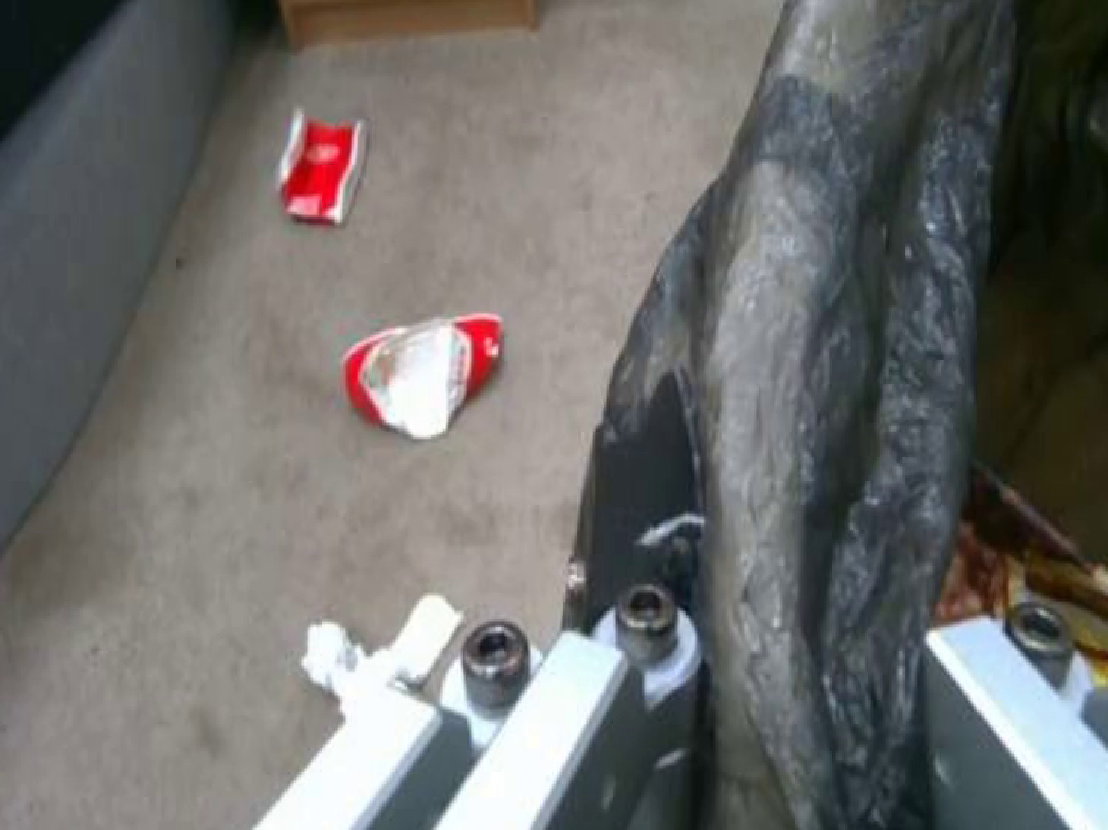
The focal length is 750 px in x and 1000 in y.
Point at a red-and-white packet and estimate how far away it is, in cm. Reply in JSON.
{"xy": [322, 157], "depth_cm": 97.3}
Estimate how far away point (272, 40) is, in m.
1.197
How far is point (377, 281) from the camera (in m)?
0.847
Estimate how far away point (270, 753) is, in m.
0.549
